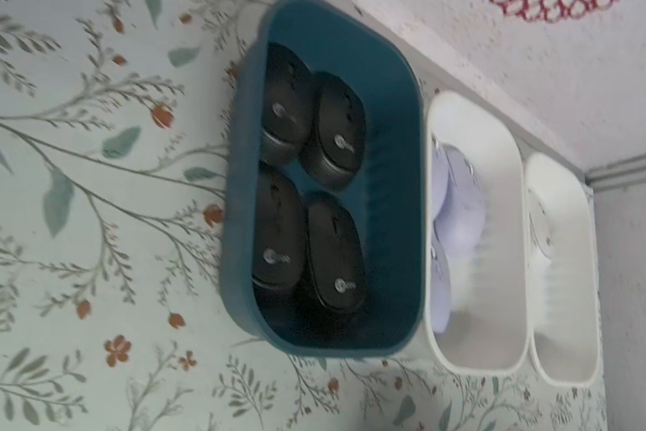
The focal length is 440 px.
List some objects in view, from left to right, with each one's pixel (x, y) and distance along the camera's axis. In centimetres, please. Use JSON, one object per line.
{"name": "black computer mouse", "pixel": [280, 241], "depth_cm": 32.5}
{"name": "black computer mouse", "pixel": [288, 111], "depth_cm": 34.8}
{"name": "black computer mouse", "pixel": [333, 154], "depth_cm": 37.3}
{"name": "black computer mouse", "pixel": [334, 288], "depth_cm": 35.0}
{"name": "white computer mouse", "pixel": [439, 176], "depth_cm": 45.2}
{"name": "white computer mouse", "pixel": [440, 296], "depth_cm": 41.0}
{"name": "white computer mouse", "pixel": [459, 226], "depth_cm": 47.1}
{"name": "white plastic bin", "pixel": [487, 333], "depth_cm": 47.7}
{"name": "white plastic bin", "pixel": [565, 347], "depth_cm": 56.7}

